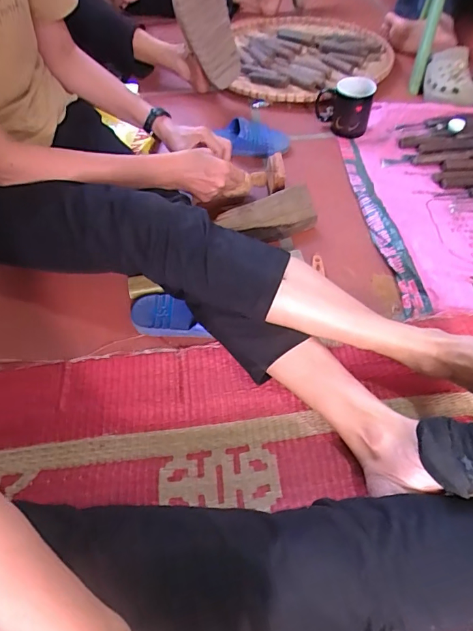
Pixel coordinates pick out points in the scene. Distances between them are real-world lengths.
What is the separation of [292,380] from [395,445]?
0.456 feet

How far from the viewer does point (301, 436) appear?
53.0 centimetres

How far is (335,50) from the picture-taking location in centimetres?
108.1

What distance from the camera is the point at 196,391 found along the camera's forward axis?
563mm

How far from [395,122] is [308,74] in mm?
274

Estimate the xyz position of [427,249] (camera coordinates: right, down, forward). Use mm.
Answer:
(309, -106, 677)

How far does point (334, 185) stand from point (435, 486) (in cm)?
57.4

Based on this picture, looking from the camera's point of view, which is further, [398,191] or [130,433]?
[398,191]

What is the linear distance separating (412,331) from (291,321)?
14.4cm

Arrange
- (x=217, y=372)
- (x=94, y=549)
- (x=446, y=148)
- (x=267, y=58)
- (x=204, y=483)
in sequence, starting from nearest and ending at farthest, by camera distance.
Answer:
(x=94, y=549), (x=204, y=483), (x=217, y=372), (x=446, y=148), (x=267, y=58)

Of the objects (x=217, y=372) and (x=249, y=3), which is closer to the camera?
(x=217, y=372)

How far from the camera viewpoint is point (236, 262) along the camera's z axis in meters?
0.50

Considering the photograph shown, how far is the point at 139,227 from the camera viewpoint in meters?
0.47

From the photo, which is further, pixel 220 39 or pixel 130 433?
pixel 220 39

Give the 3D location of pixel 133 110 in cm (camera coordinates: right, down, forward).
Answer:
(-19.5, -39.1, 79.6)

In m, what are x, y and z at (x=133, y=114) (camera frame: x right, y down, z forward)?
(-0.198, -0.388, 0.806)

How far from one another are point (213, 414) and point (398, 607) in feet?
0.92

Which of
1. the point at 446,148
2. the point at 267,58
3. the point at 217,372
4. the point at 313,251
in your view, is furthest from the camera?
the point at 267,58

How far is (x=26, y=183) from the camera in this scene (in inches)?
22.37

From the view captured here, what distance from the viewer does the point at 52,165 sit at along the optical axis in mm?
564

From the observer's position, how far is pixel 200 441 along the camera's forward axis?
0.52m

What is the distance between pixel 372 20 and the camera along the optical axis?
123.3 cm
